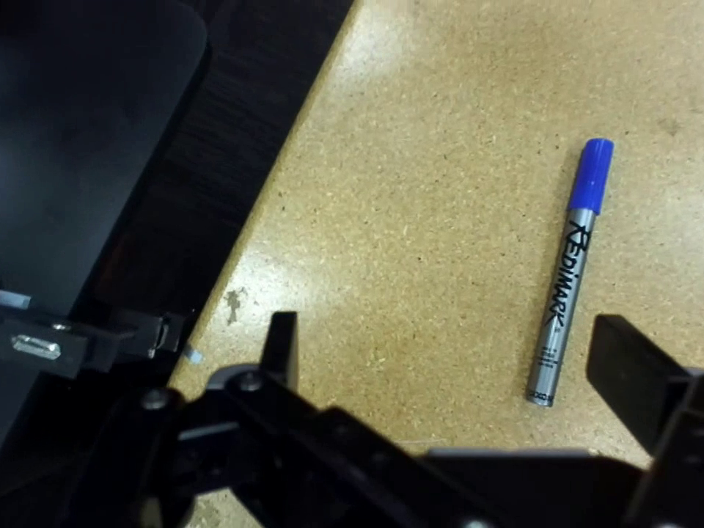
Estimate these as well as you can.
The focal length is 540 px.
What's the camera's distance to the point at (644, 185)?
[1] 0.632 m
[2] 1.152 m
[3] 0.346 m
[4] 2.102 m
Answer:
[3] 0.346 m
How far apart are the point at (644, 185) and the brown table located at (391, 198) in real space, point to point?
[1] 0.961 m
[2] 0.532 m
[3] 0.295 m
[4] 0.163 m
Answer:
[4] 0.163 m
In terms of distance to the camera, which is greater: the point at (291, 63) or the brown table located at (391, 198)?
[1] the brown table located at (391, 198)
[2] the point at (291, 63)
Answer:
[2] the point at (291, 63)
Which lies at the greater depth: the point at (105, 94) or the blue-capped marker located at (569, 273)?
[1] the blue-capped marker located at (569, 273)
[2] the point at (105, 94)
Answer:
[1] the blue-capped marker located at (569, 273)
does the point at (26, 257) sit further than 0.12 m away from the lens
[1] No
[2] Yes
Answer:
[2] Yes
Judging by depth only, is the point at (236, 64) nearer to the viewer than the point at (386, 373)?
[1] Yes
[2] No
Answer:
[2] No
